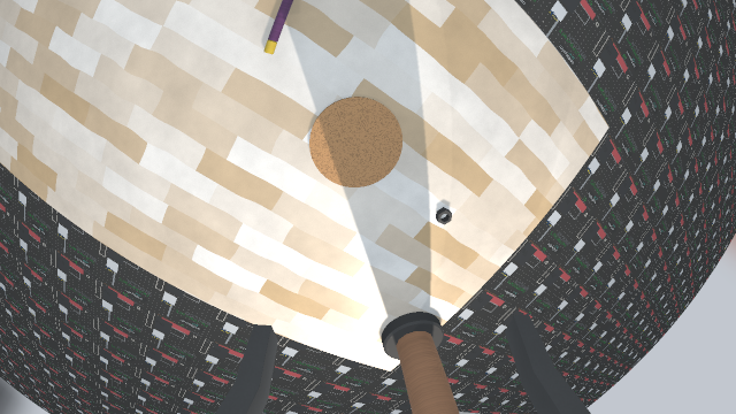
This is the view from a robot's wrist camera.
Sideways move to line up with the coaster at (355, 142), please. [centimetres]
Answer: 1.7 centimetres to the left
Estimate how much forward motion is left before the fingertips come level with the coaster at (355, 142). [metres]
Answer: 0.219 metres
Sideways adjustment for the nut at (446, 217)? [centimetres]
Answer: 8.4 centimetres to the right
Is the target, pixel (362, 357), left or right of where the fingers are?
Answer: left
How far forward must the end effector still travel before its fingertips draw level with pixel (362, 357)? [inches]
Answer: 6.9 inches
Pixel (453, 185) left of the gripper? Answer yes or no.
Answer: no
